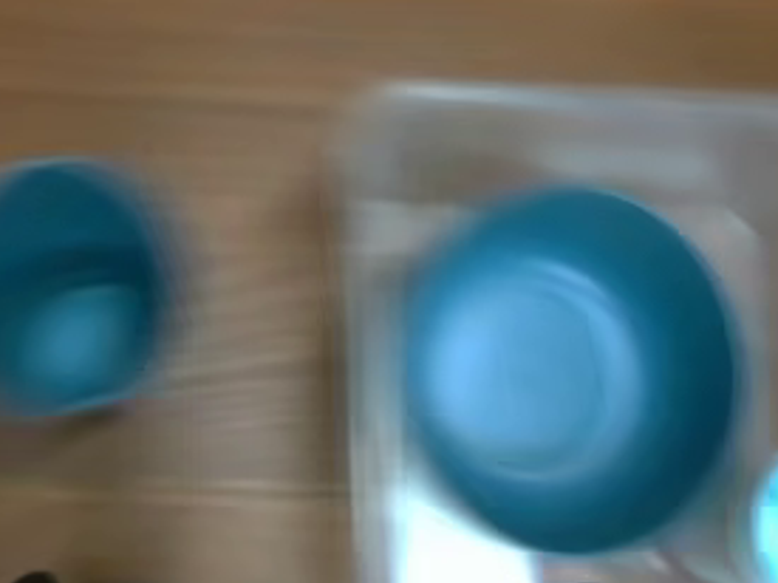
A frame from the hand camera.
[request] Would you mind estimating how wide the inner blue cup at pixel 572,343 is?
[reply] roughly 16.7 centimeters
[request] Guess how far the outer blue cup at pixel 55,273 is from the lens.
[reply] roughly 41.2 centimeters
